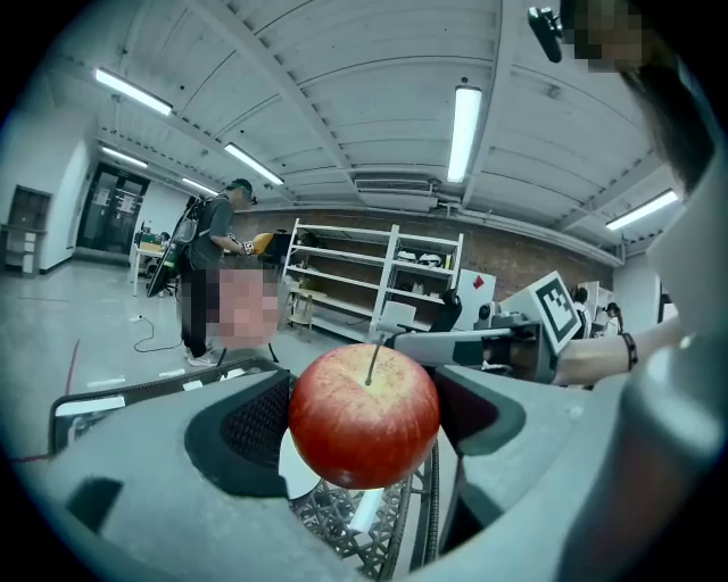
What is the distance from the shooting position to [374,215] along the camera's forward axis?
351.1 cm

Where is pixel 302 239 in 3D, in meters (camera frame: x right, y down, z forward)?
(-1.229, -0.933, 3.212)

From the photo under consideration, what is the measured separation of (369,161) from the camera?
246.0cm

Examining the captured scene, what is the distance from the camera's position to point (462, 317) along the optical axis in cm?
225.4

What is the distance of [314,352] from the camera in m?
2.199

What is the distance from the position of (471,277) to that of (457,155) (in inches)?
63.45

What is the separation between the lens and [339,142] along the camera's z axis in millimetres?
2105

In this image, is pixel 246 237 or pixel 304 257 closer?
pixel 304 257

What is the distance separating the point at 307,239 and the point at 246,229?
11.237 ft

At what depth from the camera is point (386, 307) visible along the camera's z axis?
8.537 ft

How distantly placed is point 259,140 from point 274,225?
2.623 m

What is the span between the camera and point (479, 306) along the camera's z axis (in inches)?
86.07

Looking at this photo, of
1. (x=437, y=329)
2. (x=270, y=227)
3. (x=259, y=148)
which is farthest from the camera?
(x=270, y=227)

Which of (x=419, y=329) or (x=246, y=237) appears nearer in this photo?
(x=419, y=329)

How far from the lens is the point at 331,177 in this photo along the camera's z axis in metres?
3.120

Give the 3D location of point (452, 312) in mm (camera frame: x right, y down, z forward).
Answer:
(852, 249, 1563)

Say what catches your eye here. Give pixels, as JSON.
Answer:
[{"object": "plate", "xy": [294, 476]}, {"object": "red apple", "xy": [364, 415]}]

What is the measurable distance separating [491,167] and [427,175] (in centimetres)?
99.3
